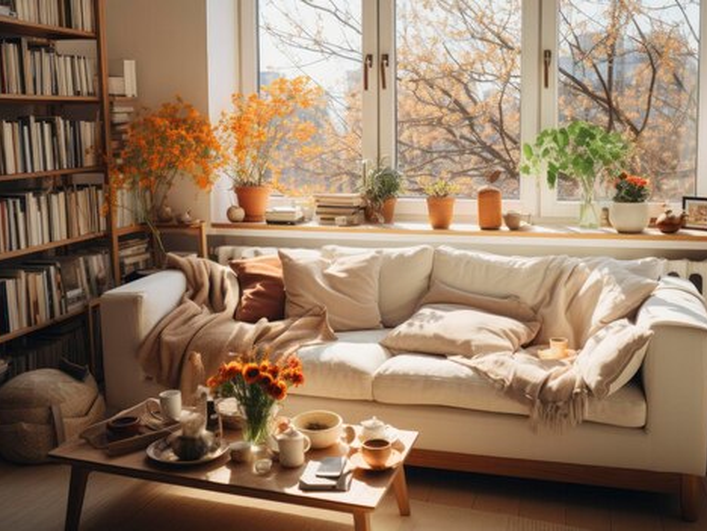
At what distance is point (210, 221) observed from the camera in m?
5.18

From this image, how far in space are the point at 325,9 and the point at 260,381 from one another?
9.50 ft

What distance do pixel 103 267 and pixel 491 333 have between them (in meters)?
2.20

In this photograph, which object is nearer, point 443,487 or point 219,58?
point 443,487

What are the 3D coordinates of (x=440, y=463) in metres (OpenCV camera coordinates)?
(0.34, 0.77, 3.57)

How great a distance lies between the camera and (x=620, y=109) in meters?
4.71

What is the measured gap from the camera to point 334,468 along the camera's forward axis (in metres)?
2.84

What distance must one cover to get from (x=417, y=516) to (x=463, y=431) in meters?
0.38

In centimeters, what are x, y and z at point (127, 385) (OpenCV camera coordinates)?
(-101, 53, 409)

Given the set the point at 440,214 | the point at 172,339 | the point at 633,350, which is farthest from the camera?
the point at 440,214

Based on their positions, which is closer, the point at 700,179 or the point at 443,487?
the point at 443,487

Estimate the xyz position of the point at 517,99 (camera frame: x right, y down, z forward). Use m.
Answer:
(0.88, -0.89, 4.89)

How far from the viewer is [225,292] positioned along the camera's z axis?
176 inches

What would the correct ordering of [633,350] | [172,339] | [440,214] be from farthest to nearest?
[440,214] > [172,339] > [633,350]

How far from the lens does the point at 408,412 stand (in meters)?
3.60

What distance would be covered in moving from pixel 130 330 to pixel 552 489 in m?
1.92

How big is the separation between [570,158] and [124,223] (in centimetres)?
240

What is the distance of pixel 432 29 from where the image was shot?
4984 mm

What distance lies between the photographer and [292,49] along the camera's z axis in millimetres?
5270

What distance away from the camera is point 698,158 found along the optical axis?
461 cm

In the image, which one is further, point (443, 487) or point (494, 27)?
point (494, 27)

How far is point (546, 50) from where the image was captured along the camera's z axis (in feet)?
15.6

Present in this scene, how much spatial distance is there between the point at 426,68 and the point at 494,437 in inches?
92.0
